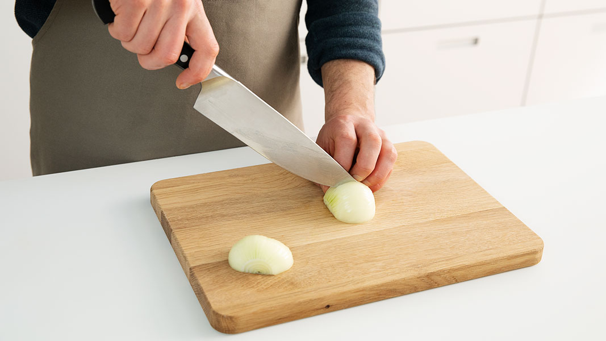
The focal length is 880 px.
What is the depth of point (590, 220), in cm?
101.8
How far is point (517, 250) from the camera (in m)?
0.939
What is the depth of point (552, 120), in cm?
128.1
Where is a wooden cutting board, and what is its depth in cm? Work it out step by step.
Location: (336, 250)
Edge pixels: (172, 244), (533, 232)
Apparent span = √((533 − 172)² + (244 − 232)²) = 361 px
True span ≈ 39.4 cm
Depth = focal length × true span / apparent span = 880 × 39.4 / 361 = 96.0 cm
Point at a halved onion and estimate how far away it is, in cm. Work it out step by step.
Location: (260, 255)
Edge pixels: (229, 253), (292, 258)
Apparent span = √((292 − 229)² + (258 − 253)²) = 63 px
True span ≈ 6.4 cm
Depth = focal length × true span / apparent span = 880 × 6.4 / 63 = 89.4 cm
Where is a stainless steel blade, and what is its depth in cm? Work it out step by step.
Location: (267, 131)
Edge pixels: (201, 86), (343, 182)
Apparent span = √((343 − 201)² + (182 − 86)²) = 171 px
True span ≈ 19.4 cm
Depth = focal length × true span / apparent span = 880 × 19.4 / 171 = 99.8 cm
